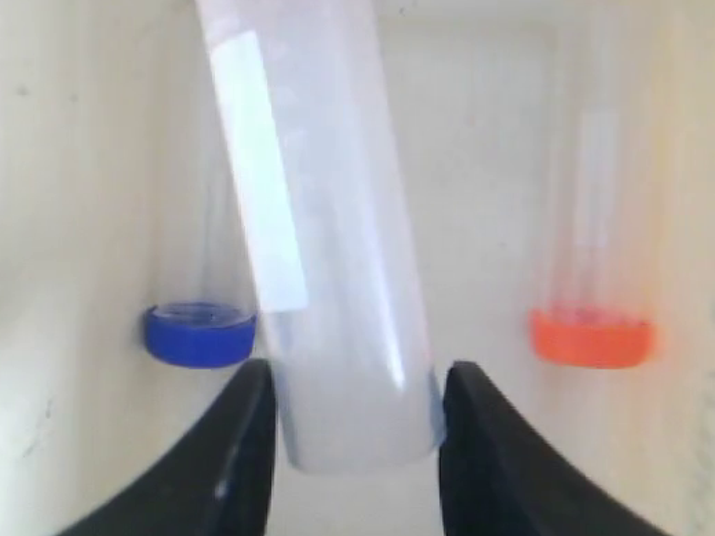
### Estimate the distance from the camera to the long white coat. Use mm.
I can't answer that: there isn't a long white coat in the photo.

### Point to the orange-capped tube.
<325, 204>

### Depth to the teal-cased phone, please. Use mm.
I don't see any teal-cased phone in this image.

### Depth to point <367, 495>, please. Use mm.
103 millimeters

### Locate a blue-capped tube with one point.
<201, 331>

